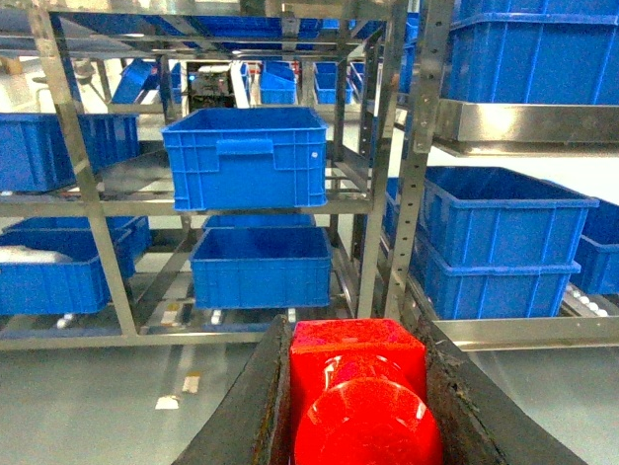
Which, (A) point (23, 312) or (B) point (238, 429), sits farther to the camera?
(A) point (23, 312)

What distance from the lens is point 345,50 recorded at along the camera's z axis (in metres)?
1.221

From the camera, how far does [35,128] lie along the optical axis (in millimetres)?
906

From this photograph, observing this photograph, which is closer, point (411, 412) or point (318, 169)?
point (411, 412)

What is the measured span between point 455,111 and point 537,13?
0.202 metres

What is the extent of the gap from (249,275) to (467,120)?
723 mm

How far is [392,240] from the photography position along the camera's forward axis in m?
1.065

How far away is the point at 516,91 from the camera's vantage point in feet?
2.447

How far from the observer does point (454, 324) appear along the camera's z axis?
1.025 meters

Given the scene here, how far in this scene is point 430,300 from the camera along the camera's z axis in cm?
111.4

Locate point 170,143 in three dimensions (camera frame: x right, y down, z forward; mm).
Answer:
(-266, -169, 764)

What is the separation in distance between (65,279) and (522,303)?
4.142ft

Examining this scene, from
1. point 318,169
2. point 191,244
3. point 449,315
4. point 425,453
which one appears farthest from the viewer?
point 191,244

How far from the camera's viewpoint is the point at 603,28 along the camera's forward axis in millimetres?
698

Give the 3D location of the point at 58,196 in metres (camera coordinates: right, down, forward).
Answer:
(-0.584, -0.082, 0.933)

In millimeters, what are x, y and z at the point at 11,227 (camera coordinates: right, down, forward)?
(-1077, -17, 1449)

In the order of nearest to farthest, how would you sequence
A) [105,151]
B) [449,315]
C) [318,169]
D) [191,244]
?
[318,169]
[449,315]
[105,151]
[191,244]

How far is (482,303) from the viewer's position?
3.324 ft

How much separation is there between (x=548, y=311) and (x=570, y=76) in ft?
1.954

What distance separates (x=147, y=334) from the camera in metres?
1.122

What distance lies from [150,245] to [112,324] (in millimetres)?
491

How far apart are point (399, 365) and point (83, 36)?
120.5cm

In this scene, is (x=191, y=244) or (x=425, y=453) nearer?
(x=425, y=453)
